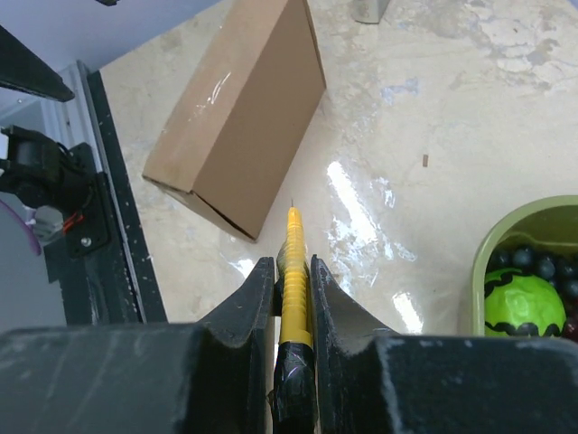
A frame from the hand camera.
Question: In this picture, how far from the camera is the spot at [333, 91]? Report lengths in cm. Return JSON.
Answer: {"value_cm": 53.8}

Question: In this picture, how far from the camera is the spot at [515, 255]? Report lengths in cm. Return JSON.
Answer: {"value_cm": 33.7}

Question: In this picture, how far from the camera is the spot at [110, 380]? Report lengths in cm. Return JSON.
Answer: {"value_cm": 3.2}

Question: In this picture, how far from the camera is the spot at [413, 73]? Report lengths in cm. Return JSON.
Answer: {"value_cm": 51.6}

